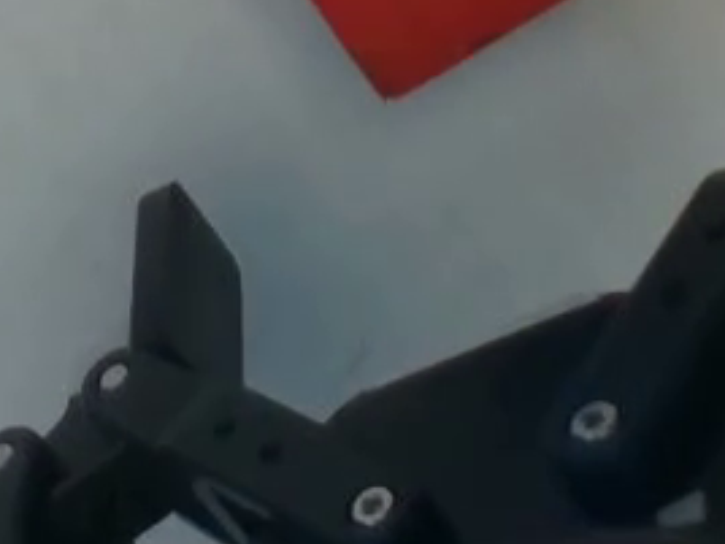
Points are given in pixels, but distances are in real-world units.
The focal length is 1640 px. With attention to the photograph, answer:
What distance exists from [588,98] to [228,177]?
0.076 m

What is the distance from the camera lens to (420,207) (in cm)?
35.3

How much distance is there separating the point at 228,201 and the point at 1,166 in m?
0.048

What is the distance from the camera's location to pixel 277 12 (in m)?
0.320

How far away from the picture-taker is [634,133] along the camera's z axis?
13.80 inches

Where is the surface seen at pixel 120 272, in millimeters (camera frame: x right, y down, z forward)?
(-52, 0, 350)

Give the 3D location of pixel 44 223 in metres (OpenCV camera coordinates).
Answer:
(-0.066, -0.010, 0.341)

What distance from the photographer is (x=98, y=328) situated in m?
0.359

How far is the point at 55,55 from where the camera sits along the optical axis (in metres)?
0.318

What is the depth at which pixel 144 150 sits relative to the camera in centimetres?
33.4

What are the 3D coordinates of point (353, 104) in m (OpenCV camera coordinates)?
(-0.002, -0.034, 0.335)

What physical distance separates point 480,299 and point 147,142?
0.086m

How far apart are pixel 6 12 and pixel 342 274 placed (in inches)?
3.72

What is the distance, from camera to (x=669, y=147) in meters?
0.354

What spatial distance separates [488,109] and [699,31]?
0.145 ft

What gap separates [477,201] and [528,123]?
0.069ft

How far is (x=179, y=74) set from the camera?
32.5 cm

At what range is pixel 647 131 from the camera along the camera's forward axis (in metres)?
0.351
